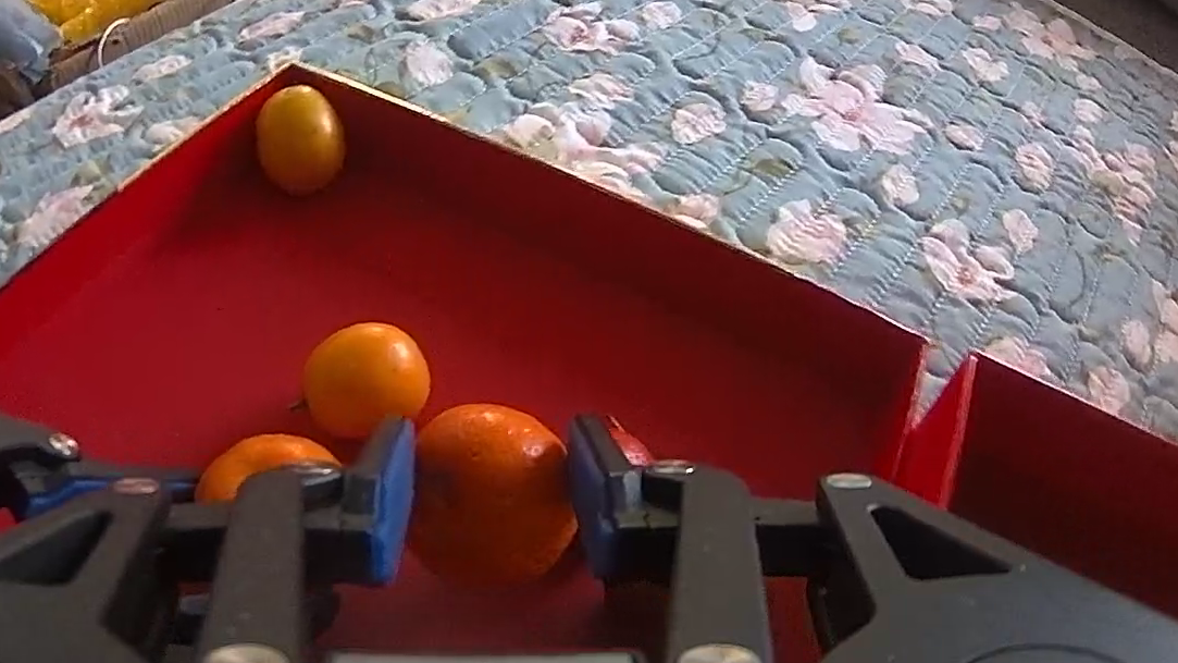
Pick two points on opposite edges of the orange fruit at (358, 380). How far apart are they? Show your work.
True size ≈ 3.4 cm
Endpoints: (305, 401), (422, 355)
Apparent size = √((422 - 305)² + (401 - 355)²) = 126 px
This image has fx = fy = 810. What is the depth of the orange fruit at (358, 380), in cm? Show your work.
Depth = focal length · true size / apparent size = 810 · 3.4 / 126 = 21.9 cm
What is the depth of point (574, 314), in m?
0.248
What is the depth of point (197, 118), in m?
0.313
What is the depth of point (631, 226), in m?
0.246
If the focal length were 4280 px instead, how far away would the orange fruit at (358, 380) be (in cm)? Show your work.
Depth = focal length · true size / apparent size = 4280 · 3.4 / 126 = 115.5 cm
